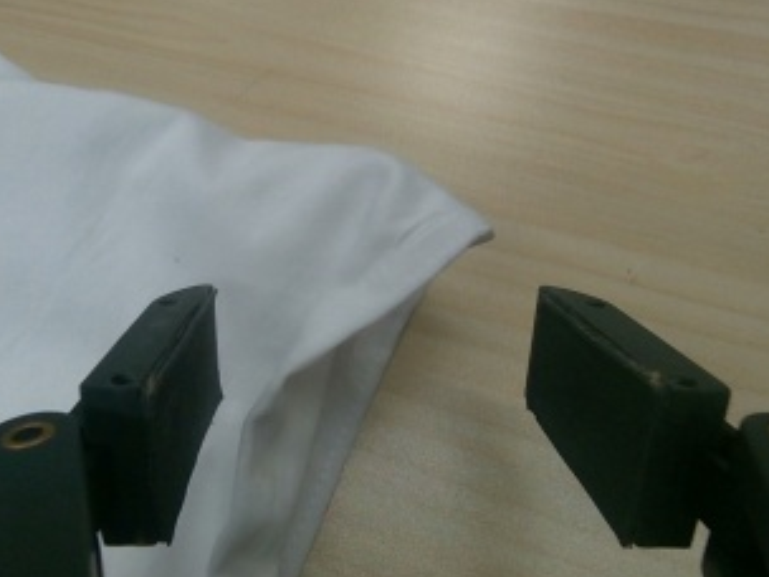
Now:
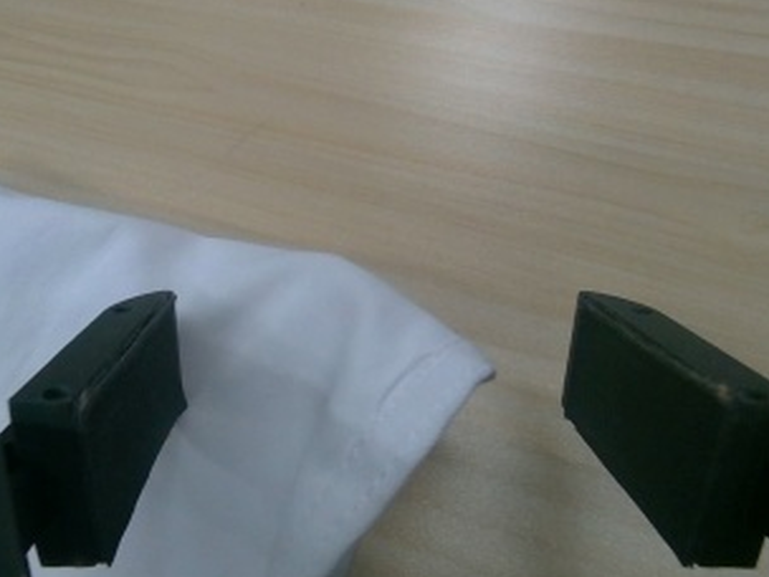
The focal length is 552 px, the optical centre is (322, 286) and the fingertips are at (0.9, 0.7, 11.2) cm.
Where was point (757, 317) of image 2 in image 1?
[690, 224]
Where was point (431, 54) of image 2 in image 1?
[420, 18]
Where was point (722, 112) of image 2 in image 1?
[664, 69]
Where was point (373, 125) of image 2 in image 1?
[370, 73]
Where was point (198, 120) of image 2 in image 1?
[213, 65]
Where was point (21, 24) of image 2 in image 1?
out of view
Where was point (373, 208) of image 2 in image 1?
[372, 139]
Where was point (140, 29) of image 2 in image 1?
out of view
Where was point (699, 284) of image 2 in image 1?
[644, 199]
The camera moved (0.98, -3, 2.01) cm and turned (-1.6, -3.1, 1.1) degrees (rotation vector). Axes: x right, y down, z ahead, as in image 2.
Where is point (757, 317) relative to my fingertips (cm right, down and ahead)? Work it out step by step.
In image 1: (690, 224)
Lens distortion: small
Corrected for the turn = (690, 224) rotated by (1.6, 3.1, -1.1) degrees = (735, 198)
Shift in y = 198 − 317 = -119 px
Pixels from centre = 198 − 286 = -88 px
Depth = (focal length × move down − pixels from centre × move ahead) ÷ shift = (552 × (-3) − (-88) × 2.01) ÷ (-119) = (-1656 − (-176.88)) ÷ (-119) = -1479.12 ÷ (-119) = 12.4 cm
Right of the camera = (x − centre x) × depth ÷ focal length = (757 − 322) × 12.4 ÷ 552 = 9.8 cm
Down from the camera = (y − centre y) × depth ÷ focal length = (317 − 286) × 12.4 ÷ 552 = 0.7 cm
From the fingertips = (right, down, depth) − fingertips = (9.8, 0.7, 12.4) − (0.9, 0.7, 11.2) = (8.9, 0.0, 1.2) cm
Is that point where the fingertips would close? no
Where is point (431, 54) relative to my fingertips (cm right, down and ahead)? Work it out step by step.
In image 1: (420, 18)
Lens distortion: small
Corrected for the turn = (420, 18) rotated by (1.6, 3.1, -1.1) degrees = (447, -7)
Shift in y = -7 − 54 = -61 px
Pixels from centre = -7 − 286 = -293 px
Depth = (focal length × move down − pixels from centre × move ahead) ÷ shift = (552 × (-3) − (-293) × 2.01) ÷ (-61) = (-1656 − (-588.93)) ÷ (-61) = -1067.07 ÷ (-61) = 17.5 cm
Right of the camera = (x − centre x) × depth ÷ focal length = (431 − 322) × 17.5 ÷ 552 = 3.5 cm
Down from the camera = (y − centre y) × depth ÷ focal length = (54 − 286) × 17.5 ÷ 552 = -7.4 cm
From the fingertips = (right, down, depth) − fingertips = (3.5, -7.4, 17.5) − (0.9, 0.7, 11.2) = (2.6, -8.1, 6.3) cm
Is that point where the fingertips would close? no
